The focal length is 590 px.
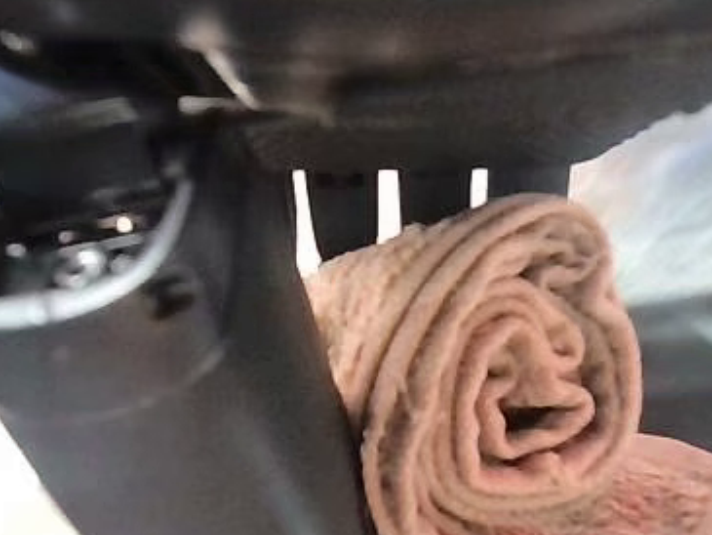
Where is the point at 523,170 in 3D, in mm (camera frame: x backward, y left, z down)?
(-78, -22, -13)

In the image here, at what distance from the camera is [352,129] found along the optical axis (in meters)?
0.064

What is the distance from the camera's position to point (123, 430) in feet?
0.200

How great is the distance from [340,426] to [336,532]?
0.59 inches

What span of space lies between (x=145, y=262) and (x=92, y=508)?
0.104 feet

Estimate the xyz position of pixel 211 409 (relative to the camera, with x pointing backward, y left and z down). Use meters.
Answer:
(-0.062, 0.016, 0.015)

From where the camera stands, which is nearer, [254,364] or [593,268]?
[254,364]

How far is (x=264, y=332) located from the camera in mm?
65

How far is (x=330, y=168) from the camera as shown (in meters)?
0.072

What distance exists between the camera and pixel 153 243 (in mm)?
56

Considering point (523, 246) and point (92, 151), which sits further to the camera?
point (523, 246)

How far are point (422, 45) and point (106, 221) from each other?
35 mm

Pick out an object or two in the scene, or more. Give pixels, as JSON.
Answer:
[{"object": "tan cloth", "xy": [535, 430]}]

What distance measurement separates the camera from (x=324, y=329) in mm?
86

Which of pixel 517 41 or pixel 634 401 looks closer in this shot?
pixel 517 41

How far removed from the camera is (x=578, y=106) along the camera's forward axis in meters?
0.063

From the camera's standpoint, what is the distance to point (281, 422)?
0.225 feet
